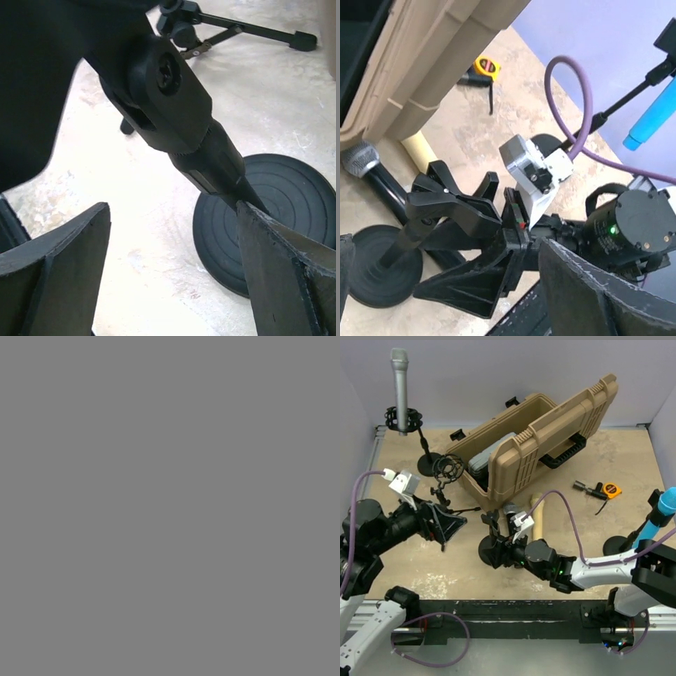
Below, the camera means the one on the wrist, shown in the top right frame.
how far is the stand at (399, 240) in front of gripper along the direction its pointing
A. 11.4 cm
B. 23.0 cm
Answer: A.
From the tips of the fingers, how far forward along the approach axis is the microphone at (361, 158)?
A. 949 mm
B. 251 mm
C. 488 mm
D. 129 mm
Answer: B.
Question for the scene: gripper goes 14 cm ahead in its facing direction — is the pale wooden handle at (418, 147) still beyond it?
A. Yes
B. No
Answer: A.
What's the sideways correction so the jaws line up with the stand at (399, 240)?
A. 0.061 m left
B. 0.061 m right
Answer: A.
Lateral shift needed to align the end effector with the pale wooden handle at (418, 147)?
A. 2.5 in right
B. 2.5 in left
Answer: B.
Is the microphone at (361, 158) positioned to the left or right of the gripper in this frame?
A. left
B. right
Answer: A.
